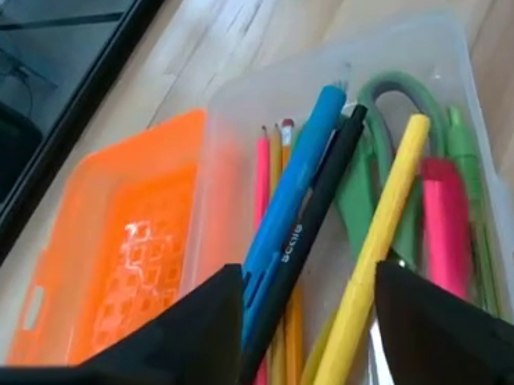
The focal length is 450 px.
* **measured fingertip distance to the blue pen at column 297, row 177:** 10.4 cm.
